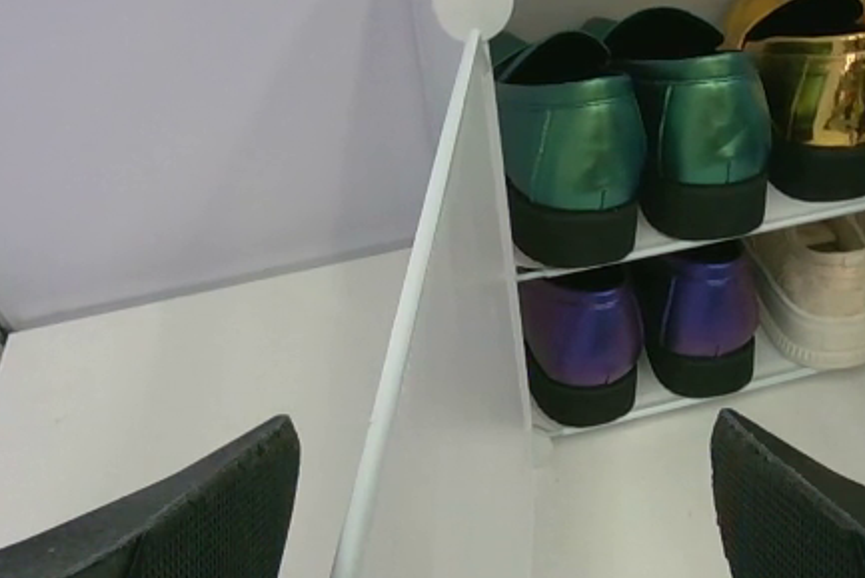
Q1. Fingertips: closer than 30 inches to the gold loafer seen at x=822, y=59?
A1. Yep.

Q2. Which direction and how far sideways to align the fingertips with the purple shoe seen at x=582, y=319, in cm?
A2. Estimate: 5.1 centimeters right.

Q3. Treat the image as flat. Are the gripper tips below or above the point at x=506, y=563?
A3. The gripper tips appear above the point at x=506, y=563 in the image.

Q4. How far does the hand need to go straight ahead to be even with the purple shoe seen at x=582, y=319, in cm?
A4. 24.8 centimeters or so.

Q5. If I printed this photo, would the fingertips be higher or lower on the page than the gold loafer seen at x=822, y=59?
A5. The fingertips are lower in the photo.

